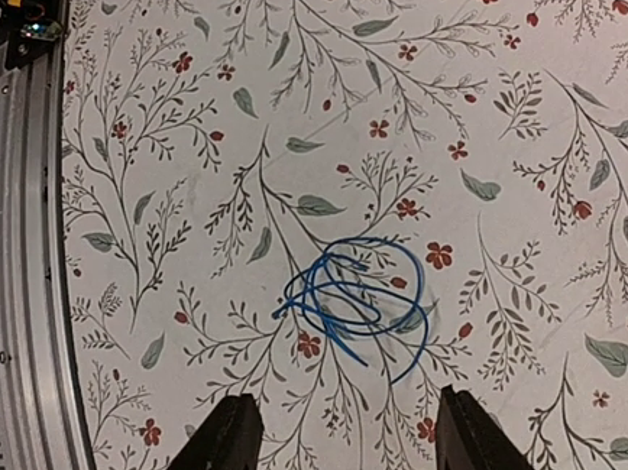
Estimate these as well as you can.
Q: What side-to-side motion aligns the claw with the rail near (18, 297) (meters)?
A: My estimate is 0.271 m to the left.
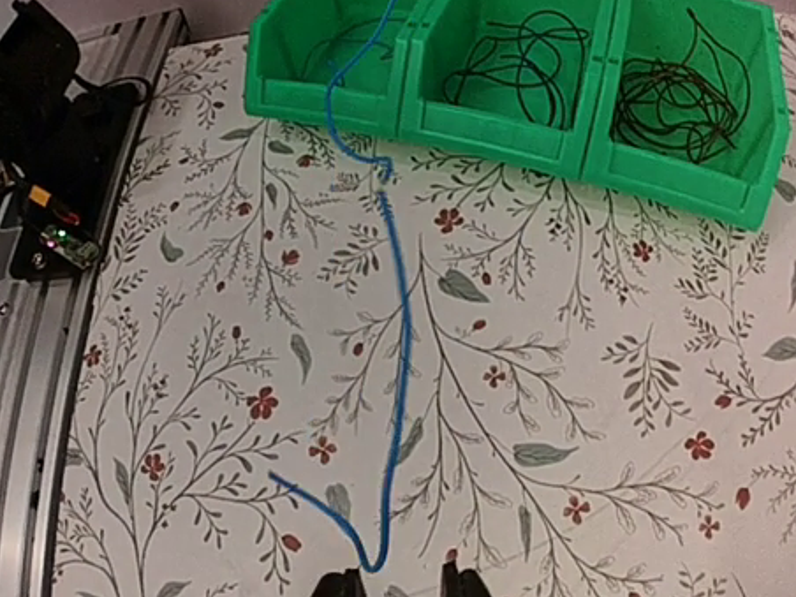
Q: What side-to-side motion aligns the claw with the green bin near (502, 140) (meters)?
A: My estimate is 0.071 m to the right.
